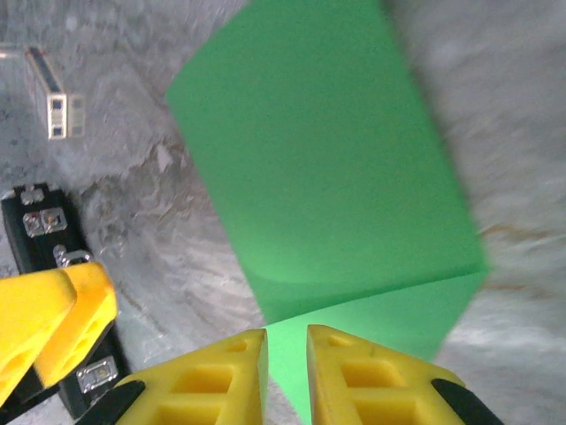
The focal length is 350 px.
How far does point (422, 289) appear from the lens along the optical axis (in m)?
0.108

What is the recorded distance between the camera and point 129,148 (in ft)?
0.878

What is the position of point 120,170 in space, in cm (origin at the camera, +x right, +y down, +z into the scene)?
(-14.0, -3.6, 29.4)

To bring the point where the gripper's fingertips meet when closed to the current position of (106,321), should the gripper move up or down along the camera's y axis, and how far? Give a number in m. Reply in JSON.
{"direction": "down", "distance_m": 0.020}

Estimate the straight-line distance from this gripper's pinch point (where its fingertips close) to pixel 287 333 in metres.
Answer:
0.059

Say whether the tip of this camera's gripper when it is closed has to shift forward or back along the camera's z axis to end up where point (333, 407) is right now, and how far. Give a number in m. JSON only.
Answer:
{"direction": "back", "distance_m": 0.037}

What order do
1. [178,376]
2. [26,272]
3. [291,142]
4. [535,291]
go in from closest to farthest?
[178,376], [535,291], [291,142], [26,272]

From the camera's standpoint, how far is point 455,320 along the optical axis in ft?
0.351

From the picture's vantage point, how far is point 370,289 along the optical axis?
0.119 meters

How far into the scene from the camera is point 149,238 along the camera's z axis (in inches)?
11.16

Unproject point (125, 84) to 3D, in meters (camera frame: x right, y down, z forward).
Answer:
(-0.114, -0.092, 0.246)

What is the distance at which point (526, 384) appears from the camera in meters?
0.097

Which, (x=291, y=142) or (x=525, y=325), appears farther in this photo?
(x=291, y=142)

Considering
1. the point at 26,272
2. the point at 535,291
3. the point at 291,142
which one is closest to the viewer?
the point at 535,291

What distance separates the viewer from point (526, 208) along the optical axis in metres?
0.087

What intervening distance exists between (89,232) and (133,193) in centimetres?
19.0

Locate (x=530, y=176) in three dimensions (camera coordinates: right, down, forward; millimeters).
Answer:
(61, -9, 85)

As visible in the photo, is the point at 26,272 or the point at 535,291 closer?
the point at 535,291

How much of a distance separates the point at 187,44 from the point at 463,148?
0.482 feet

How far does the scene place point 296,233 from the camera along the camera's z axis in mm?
131

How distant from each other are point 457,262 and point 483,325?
21mm

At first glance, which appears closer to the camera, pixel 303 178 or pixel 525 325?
pixel 525 325

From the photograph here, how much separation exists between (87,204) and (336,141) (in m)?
0.385

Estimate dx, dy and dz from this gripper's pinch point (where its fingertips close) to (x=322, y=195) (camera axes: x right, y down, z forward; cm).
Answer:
(1.2, -4.2, 2.6)

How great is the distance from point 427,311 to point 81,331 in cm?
14.9

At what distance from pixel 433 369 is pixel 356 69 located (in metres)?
0.081

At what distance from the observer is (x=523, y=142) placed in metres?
0.084
